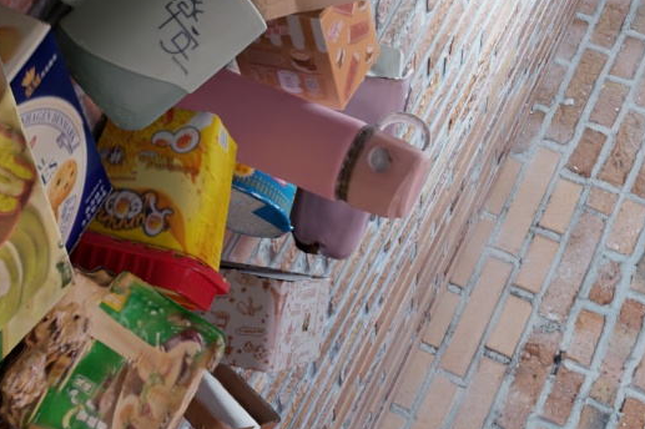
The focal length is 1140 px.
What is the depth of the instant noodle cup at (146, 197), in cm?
79.4
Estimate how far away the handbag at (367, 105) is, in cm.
115.2
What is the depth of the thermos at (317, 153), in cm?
88.4
